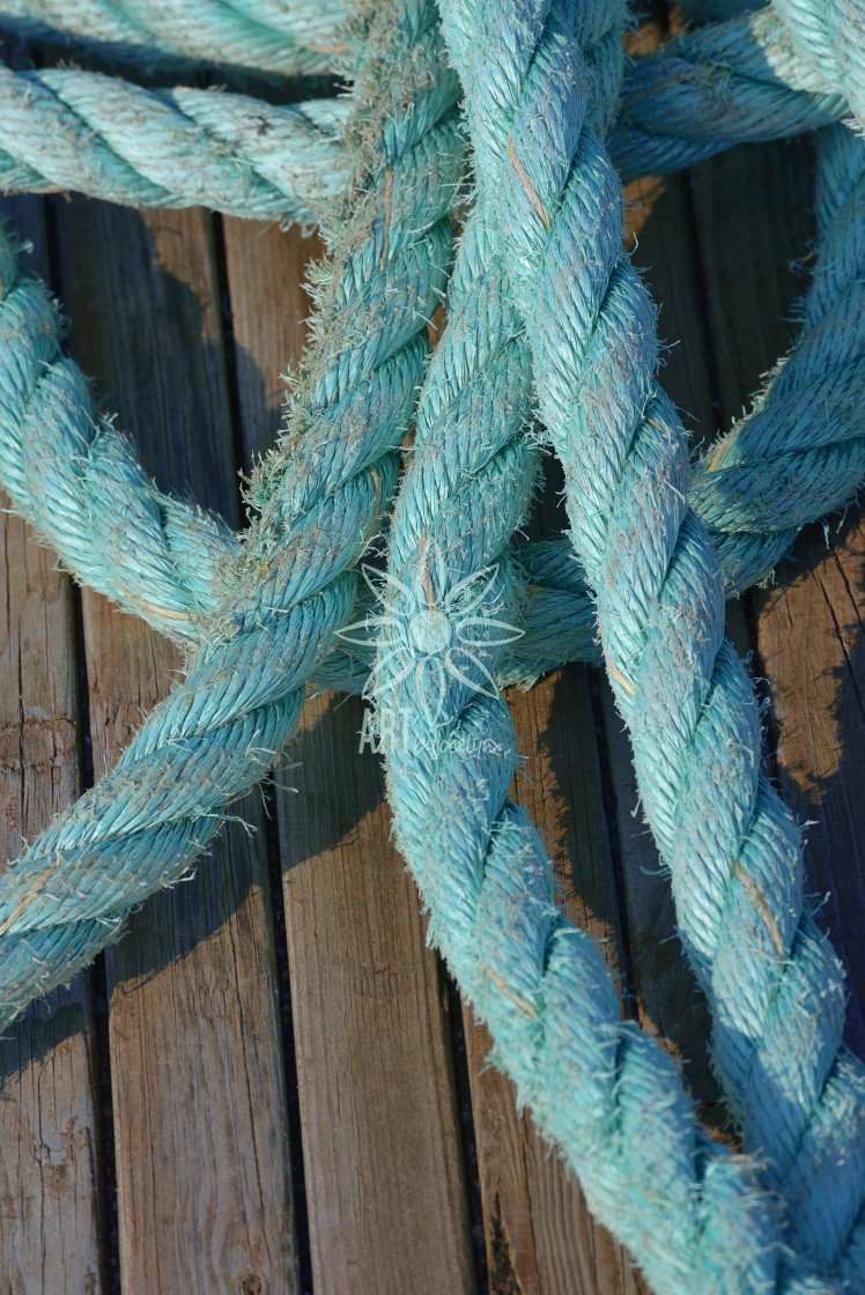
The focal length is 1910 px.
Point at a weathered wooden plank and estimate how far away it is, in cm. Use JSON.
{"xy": [736, 370], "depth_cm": 114.2}
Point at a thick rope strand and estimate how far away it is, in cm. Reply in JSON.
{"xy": [504, 848], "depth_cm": 92.9}
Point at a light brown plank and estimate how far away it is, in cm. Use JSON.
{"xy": [264, 320], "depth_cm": 116.5}
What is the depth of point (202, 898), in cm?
102.1
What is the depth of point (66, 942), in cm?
96.9
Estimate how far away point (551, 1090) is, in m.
0.883
